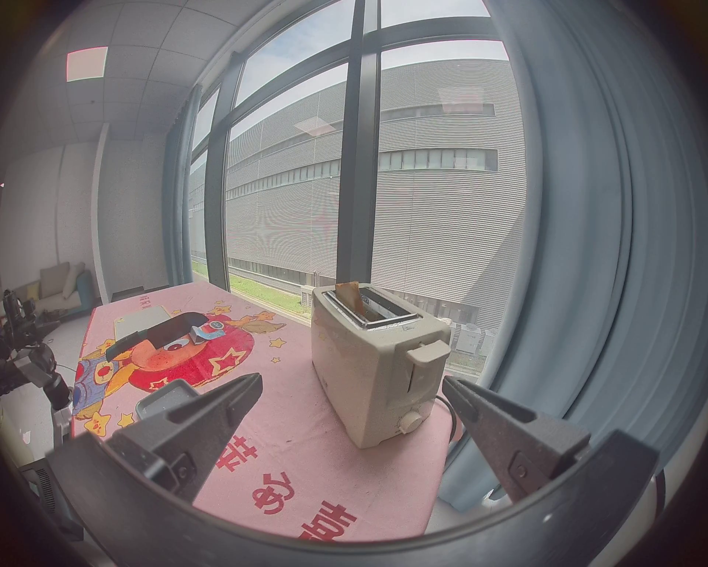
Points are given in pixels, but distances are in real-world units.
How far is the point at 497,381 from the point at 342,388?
461mm

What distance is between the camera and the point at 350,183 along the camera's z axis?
65.5 centimetres

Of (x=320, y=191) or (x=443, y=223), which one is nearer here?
(x=443, y=223)

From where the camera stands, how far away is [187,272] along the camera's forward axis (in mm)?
1751

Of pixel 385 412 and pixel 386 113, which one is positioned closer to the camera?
pixel 385 412

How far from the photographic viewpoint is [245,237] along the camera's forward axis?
4.196 ft

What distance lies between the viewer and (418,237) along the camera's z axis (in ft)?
2.157

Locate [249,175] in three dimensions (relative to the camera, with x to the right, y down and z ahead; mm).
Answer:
(-744, -763, 1142)

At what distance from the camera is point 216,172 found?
4.279 feet

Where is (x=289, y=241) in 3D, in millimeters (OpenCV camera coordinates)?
(-361, -232, 1027)

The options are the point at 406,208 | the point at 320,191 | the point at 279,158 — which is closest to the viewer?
the point at 406,208

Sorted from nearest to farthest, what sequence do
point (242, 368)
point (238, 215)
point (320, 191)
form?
point (242, 368), point (320, 191), point (238, 215)

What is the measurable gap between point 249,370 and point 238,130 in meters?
1.800

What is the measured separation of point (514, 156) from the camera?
0.424 m

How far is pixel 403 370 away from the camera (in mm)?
182

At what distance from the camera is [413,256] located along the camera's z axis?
0.679 metres

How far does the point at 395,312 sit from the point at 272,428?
243 mm

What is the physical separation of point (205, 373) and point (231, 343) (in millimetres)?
112

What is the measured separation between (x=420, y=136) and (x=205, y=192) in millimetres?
1713

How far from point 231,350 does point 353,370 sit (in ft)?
1.120

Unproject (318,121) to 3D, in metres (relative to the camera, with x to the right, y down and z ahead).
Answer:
(-0.182, -0.813, 0.778)

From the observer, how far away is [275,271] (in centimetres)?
115.1
